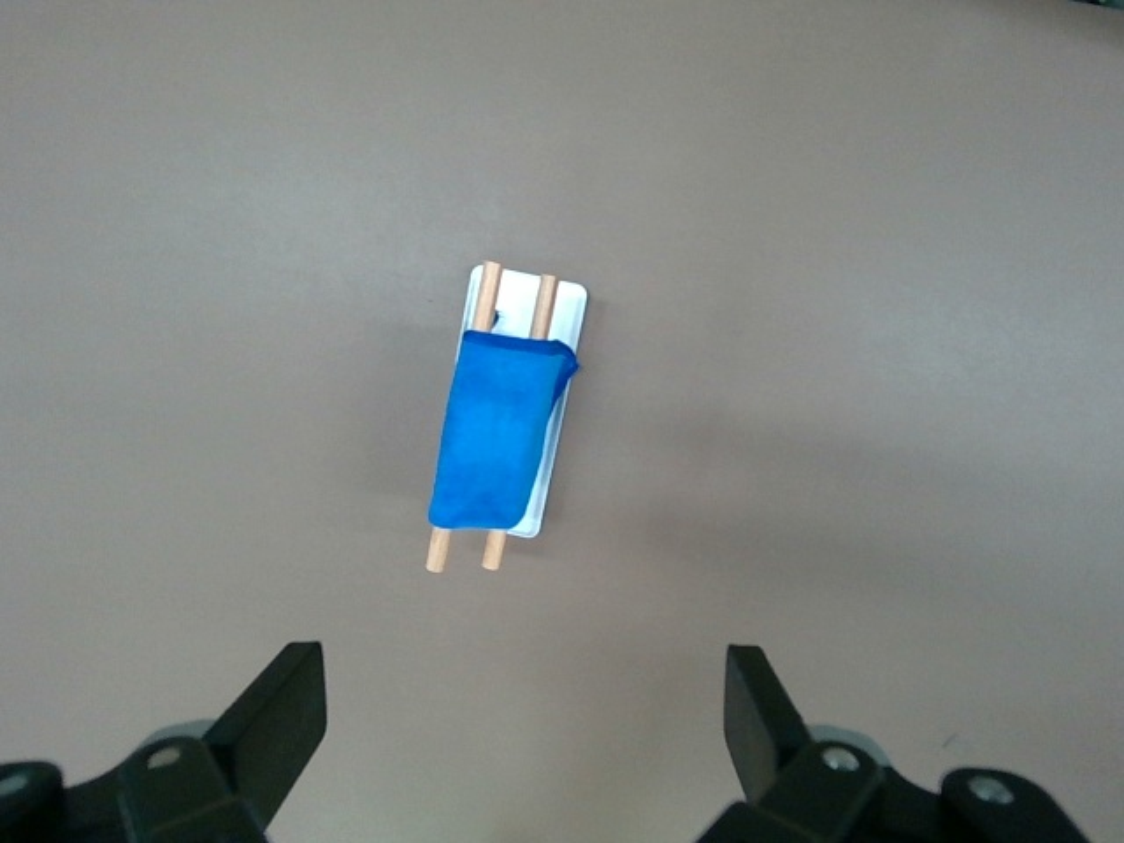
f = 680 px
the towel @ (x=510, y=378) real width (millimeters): 80
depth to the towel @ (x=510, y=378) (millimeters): 507
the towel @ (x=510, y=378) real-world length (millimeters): 148
